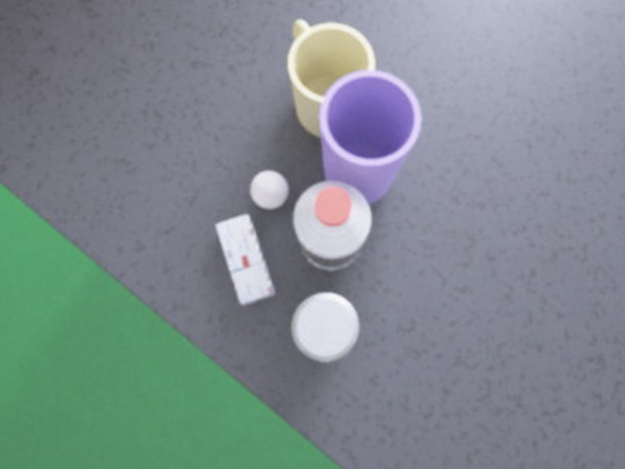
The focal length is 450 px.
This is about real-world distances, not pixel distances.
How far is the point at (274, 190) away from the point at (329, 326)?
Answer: 18 cm
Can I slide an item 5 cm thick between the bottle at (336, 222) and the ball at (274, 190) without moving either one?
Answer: no
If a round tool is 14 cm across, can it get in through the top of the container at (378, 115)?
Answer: no
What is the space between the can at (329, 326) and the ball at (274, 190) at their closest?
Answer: 11 cm
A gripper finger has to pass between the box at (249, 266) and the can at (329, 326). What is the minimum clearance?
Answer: 4 cm
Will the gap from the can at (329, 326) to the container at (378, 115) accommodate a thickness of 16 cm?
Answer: no
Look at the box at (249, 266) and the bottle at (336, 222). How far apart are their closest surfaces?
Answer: 4 cm
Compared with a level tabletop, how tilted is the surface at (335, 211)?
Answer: 0°
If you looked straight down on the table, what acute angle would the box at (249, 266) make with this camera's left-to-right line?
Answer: 71°
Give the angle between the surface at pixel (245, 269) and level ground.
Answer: 0°
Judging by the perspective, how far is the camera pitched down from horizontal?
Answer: 79°
